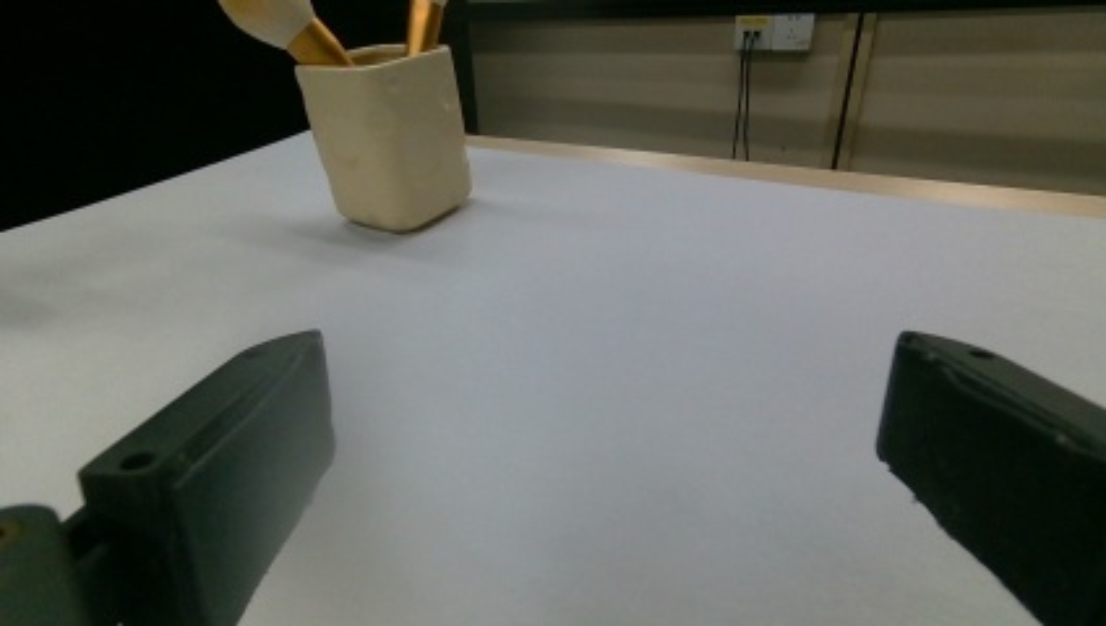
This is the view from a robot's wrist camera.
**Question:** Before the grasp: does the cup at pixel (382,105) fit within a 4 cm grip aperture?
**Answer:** No

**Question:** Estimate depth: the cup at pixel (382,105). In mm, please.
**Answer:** 338 mm

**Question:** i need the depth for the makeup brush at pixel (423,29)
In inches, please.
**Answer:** 14.7 in

